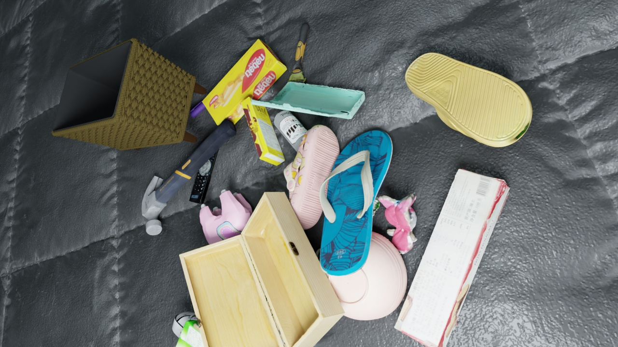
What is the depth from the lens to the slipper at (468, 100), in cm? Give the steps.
Edge pixels: (407, 68), (528, 128)
Actual size across the view: about 22.0 cm
Size in pixels = sqrt((528 - 407)^2 + (128 - 68)^2) = 135 px
Focal length: about 440 px
Depth = focal length * actual size / size in pixels = 440 * 22.0 / 135 = 71.7 cm
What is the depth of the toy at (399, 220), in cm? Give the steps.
Edge pixels: (402, 198), (404, 253)
Actual size across the view: about 9.2 cm
Size in pixels = sqrt((404 - 402)^2 + (253 - 198)^2) = 55 px
Depth = focal length * actual size / size in pixels = 440 * 9.2 / 55 = 73.6 cm
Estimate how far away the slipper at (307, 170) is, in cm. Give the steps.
Edge pixels: (329, 127), (301, 225)
Actual size across the view: about 19.2 cm
Size in pixels = sqrt((329 - 301)^2 + (225 - 127)^2) = 102 px
Depth = focal length * actual size / size in pixels = 440 * 19.2 / 102 = 82.8 cm
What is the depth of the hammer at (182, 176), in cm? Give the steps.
Edge pixels: (229, 120), (145, 230)
Actual size across the view: about 31.6 cm
Size in pixels = sqrt((229 - 145)^2 + (230 - 120)^2) = 138 px
Depth = focal length * actual size / size in pixels = 440 * 31.6 / 138 = 100.8 cm
